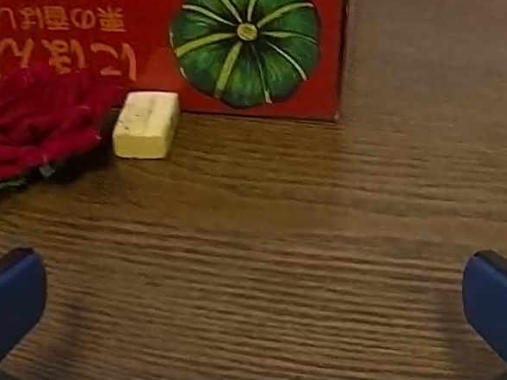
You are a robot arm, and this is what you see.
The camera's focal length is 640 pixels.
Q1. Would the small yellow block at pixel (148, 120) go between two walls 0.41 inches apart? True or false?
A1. false

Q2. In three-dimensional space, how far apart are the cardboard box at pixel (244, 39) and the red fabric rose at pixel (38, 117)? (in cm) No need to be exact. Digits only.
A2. 9

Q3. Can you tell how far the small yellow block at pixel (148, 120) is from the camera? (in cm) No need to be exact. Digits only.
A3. 26

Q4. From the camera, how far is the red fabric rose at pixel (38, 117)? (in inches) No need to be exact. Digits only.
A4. 9

